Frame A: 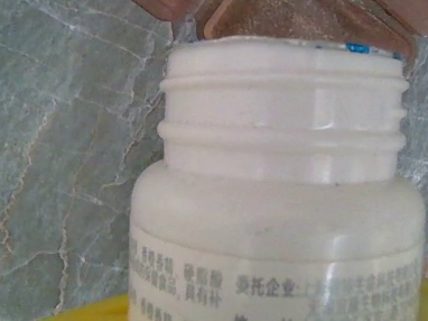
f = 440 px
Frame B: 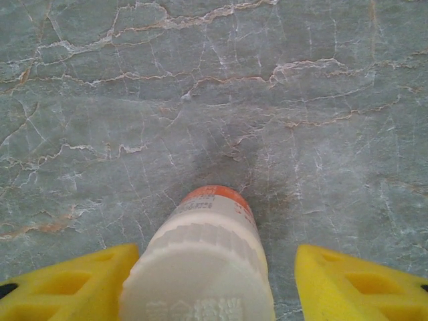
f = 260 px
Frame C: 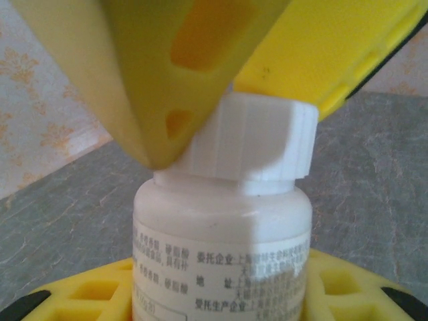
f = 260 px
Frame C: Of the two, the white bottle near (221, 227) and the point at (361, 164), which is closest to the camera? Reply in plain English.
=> The white bottle near (221, 227).
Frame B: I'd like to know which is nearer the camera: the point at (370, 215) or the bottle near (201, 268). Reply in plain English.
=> Going with the bottle near (201, 268).
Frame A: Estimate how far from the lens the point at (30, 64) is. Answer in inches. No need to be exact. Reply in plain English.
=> Roughly 4 inches.
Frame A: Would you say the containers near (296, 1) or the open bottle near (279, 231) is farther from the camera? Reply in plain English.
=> The more distant is the containers.
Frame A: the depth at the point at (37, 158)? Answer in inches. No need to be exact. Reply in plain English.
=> 4 inches or so.
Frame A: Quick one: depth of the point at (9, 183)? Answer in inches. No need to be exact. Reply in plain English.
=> Maybe 5 inches.
